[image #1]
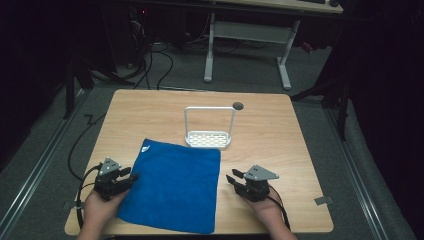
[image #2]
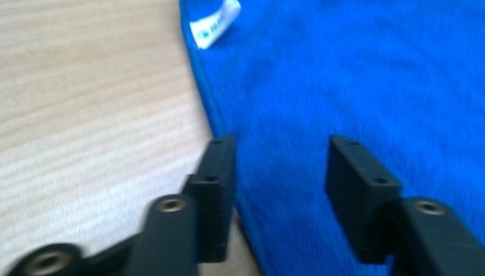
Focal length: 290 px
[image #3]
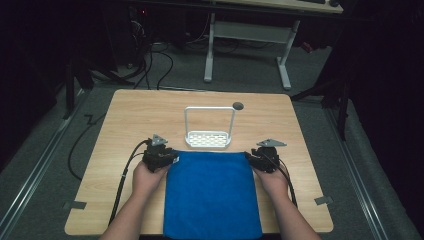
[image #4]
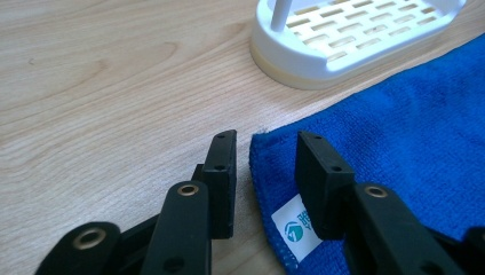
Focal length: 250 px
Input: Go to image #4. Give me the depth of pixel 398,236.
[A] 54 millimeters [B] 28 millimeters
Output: [A] 54 millimeters
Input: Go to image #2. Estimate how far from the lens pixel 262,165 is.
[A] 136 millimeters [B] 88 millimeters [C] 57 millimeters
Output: [A] 136 millimeters
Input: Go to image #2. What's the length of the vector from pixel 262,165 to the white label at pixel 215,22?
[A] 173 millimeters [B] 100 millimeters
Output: [B] 100 millimeters
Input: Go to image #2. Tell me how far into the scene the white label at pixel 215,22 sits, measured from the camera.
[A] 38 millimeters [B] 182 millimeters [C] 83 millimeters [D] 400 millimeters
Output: [B] 182 millimeters
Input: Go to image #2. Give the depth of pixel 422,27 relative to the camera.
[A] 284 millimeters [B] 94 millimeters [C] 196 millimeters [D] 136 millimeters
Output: [C] 196 millimeters
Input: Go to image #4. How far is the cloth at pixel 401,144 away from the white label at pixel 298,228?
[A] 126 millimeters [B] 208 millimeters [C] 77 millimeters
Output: [C] 77 millimeters
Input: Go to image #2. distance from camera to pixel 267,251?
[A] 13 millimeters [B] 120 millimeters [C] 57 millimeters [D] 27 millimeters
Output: [B] 120 millimeters
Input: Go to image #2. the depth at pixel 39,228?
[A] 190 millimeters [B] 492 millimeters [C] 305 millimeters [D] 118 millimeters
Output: [D] 118 millimeters
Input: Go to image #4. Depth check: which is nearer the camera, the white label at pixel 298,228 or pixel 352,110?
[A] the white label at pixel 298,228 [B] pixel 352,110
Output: [A] the white label at pixel 298,228
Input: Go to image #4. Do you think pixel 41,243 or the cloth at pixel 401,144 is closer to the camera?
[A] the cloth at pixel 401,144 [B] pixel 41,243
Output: [B] pixel 41,243
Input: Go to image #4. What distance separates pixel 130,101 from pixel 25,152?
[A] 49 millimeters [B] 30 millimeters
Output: [A] 49 millimeters
